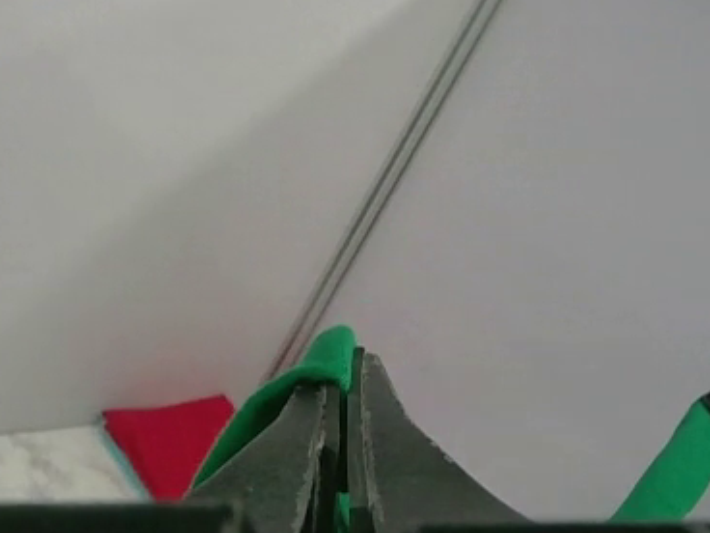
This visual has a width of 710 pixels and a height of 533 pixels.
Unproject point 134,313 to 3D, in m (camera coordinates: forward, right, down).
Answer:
(0.992, -0.290, 0.062)

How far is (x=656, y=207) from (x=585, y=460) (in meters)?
0.326

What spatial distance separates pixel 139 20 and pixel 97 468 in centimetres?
58.2

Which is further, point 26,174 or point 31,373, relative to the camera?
point 31,373

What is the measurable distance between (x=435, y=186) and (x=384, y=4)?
0.912ft

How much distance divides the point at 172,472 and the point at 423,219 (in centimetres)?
50.4

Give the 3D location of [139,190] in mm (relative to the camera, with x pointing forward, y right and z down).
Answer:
(882, -251, -89)

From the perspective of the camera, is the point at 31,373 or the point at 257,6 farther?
the point at 31,373

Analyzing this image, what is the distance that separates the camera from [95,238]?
0.882 meters

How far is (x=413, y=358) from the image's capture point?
3.668ft

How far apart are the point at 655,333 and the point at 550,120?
310 millimetres

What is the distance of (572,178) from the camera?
98.9cm

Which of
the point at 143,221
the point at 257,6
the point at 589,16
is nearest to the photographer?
the point at 257,6

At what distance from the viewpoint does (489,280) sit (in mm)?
1049

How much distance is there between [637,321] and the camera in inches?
36.26

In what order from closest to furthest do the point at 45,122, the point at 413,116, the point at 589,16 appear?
the point at 45,122 → the point at 589,16 → the point at 413,116

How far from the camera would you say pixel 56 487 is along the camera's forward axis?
3.064 ft

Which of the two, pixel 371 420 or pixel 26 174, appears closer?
pixel 371 420

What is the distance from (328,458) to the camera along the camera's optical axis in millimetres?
95

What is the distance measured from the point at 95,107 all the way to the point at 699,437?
640mm

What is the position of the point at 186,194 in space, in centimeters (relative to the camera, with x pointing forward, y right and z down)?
(93.1, -20.8, -8.9)

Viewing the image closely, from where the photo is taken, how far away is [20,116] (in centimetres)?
73.9

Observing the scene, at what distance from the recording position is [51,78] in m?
0.736
